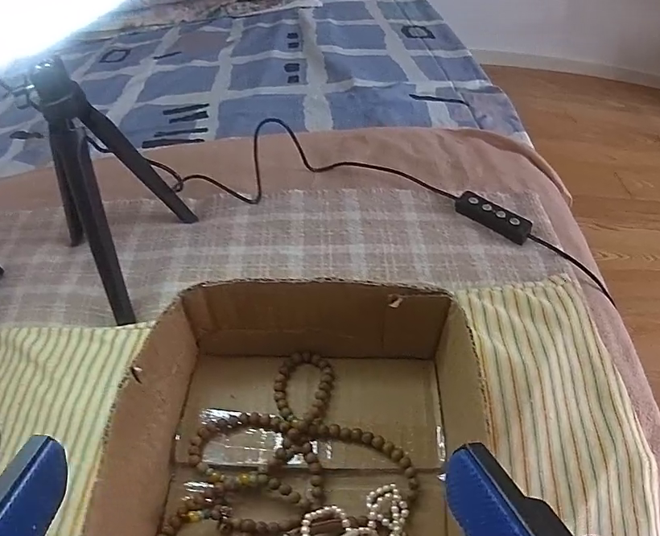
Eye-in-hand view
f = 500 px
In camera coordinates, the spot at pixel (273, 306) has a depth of 11 in.
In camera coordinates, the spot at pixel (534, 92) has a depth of 54 in.
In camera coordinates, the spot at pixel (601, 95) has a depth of 55 in.
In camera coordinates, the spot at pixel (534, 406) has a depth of 11 in.
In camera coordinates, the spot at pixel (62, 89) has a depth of 11 in.
